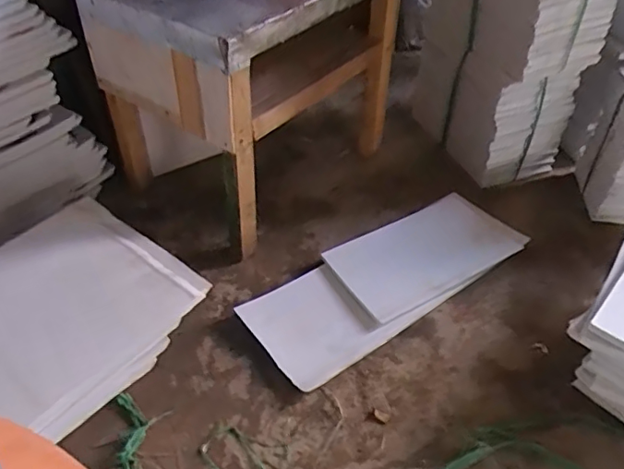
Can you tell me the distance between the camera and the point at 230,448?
0.672 metres

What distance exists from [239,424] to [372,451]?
0.171 m

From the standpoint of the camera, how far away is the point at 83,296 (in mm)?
727

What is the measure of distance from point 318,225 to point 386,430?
15.48 inches

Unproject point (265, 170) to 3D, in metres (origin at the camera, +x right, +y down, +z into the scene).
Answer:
(-0.094, -0.129, 1.083)

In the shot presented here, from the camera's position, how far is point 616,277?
711 millimetres

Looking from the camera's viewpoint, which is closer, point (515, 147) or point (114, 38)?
point (114, 38)

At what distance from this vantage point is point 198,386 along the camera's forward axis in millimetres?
739

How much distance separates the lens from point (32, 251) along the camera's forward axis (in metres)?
0.765

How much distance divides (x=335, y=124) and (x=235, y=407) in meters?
0.691

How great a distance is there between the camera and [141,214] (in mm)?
996

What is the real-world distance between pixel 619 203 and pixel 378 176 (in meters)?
0.421

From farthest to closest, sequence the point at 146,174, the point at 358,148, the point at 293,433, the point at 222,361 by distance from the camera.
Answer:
1. the point at 358,148
2. the point at 146,174
3. the point at 222,361
4. the point at 293,433

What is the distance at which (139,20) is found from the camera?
0.725 m

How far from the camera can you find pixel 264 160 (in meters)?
1.100

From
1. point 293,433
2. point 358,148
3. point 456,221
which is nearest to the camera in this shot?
point 293,433

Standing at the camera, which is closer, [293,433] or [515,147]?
[293,433]

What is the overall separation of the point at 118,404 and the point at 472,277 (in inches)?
21.48

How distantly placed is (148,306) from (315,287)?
257mm

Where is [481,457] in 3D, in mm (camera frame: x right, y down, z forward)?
(202, 267, 656)

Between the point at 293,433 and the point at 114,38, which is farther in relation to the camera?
the point at 114,38

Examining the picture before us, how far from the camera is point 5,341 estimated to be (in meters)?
0.696

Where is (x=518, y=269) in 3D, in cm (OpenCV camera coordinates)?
(33.9, 5.7, 89.9)
